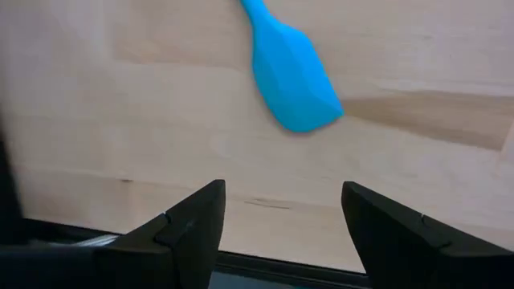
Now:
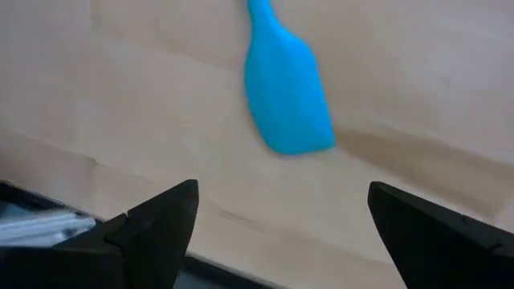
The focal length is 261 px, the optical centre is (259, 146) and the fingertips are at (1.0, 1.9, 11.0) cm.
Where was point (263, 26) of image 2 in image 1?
[262, 24]
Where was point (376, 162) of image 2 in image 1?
[383, 121]
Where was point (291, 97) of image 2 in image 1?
[297, 81]
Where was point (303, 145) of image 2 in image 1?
[315, 121]
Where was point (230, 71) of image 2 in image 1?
[240, 70]
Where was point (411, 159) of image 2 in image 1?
[413, 111]
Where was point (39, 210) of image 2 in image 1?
[85, 239]
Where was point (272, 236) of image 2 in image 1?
[299, 212]
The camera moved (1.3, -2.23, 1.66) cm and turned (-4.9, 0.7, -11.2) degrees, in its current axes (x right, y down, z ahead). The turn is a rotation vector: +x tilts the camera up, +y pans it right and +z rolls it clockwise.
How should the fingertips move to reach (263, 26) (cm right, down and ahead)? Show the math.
In image 1: (262, 24)
Lens distortion: small
Without the rotation = (262, 24) rotated by (4.9, -0.7, 11.2) degrees = (286, -1)
Parallax in y = -1 - 26 = -27 px
Pixels from centre = -1 - 146 = -147 px
Depth = (focal length * move down - pixels from centre * move ahead) / parallax = (261 * (-2.23) - (-147) * 1.66) / (-27) = (-582.03 - (-244.02)) / (-27) = -338.01 / (-27) = 12.5 cm
Right of the camera = (x - centre x) * depth / focal length = (263 - 259) * 12.5 / 261 = 0.2 cm
Down from the camera = (y - centre y) * depth / focal length = (26 - 146) * 12.5 / 261 = -5.7 cm
From the fingertips = (right, down, depth) - fingertips = (0.2, -5.7, 12.5) - (1.0, 1.9, 11.0) = (-0.8, -7.6, 1.5) cm
Would the fingertips close on that exact spot? no
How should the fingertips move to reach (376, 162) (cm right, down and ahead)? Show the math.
In image 1: (383, 121)
Lens distortion: small
Without the rotation = (383, 121) rotated by (4.9, -0.7, 11.2) degrees = (385, 123)
Parallax in y = 123 - 162 = -39 px
Pixels from centre = 123 - 146 = -23 px
Depth = (focal length * move down - pixels from centre * move ahead) / parallax = (261 * (-2.23) - (-23) * 1.66) / (-39) = (-582.03 - (-38.18)) / (-39) = -543.85 / (-39) = 13.9 cm
Right of the camera = (x - centre x) * depth / focal length = (376 - 259) * 13.9 / 261 = 6.2 cm
Down from the camera = (y - centre y) * depth / focal length = (162 - 146) * 13.9 / 261 = 0.9 cm
From the fingertips = (right, down, depth) - fingertips = (6.2, 0.9, 13.9) - (1.0, 1.9, 11.0) = (5.2, -1.0, 2.9) cm
Would the fingertips close on that exact spot? no
